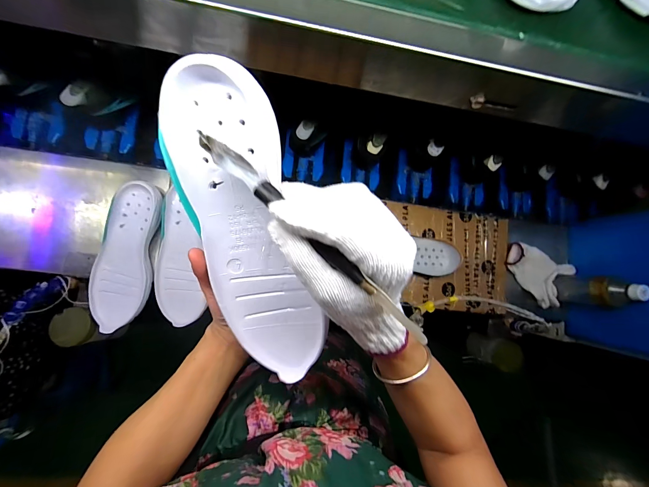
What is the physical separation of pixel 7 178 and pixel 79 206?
14.9 cm

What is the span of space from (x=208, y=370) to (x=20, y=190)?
55.9 cm

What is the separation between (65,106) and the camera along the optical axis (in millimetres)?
536

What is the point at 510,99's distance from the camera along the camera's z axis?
0.68 meters

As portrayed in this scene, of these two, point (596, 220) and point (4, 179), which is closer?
point (4, 179)

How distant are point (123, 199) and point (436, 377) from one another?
0.60m

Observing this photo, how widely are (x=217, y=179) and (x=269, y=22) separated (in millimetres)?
569

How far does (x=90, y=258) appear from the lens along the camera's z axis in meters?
0.57

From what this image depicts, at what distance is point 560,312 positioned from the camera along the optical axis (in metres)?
0.68

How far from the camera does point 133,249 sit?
56.5 cm

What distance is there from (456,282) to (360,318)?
1.755ft

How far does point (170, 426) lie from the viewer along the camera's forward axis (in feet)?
1.00

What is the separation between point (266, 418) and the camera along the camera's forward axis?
0.33 metres

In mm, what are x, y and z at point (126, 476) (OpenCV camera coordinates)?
(-189, 223, 285)

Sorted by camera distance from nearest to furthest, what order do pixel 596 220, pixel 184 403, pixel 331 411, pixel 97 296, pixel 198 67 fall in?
pixel 198 67 → pixel 184 403 → pixel 331 411 → pixel 97 296 → pixel 596 220

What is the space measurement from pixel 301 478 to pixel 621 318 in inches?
28.61

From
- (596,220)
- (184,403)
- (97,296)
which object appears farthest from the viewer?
(596,220)

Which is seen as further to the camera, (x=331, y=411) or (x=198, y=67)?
(x=331, y=411)

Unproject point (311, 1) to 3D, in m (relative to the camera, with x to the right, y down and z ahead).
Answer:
(-0.027, -0.507, 0.624)

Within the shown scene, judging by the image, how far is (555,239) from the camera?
2.392 feet

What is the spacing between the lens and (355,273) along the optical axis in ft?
0.66

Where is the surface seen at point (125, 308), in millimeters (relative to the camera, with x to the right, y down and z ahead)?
(-367, 121, 550)
